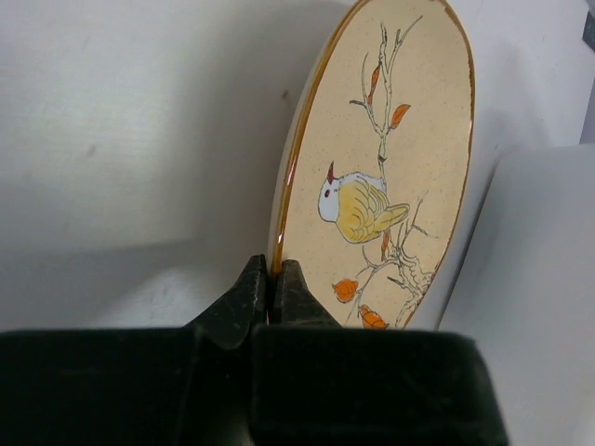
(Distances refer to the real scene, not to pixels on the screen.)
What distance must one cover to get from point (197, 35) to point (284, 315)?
0.111 meters

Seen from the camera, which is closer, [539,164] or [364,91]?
[364,91]

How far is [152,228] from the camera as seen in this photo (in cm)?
14.2

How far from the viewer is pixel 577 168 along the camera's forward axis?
0.940 feet

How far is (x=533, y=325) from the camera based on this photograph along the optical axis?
271 mm

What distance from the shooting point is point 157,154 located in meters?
0.137

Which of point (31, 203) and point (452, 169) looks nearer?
point (31, 203)

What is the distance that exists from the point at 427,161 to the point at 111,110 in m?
0.180

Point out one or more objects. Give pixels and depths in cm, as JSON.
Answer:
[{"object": "cream bird plate", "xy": [380, 167], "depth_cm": 19.6}]

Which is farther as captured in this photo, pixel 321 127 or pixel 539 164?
pixel 539 164

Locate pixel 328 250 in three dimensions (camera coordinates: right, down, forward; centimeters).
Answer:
(1.9, 1.2, 17.8)

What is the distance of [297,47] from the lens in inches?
6.61

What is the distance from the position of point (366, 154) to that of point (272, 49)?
67 mm

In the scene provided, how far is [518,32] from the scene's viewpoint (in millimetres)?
321

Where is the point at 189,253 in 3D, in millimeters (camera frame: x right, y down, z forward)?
(-43, 11, 154)

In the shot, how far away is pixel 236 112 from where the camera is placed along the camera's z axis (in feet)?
0.508

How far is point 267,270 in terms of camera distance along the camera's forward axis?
0.421ft

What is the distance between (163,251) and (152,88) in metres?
0.062
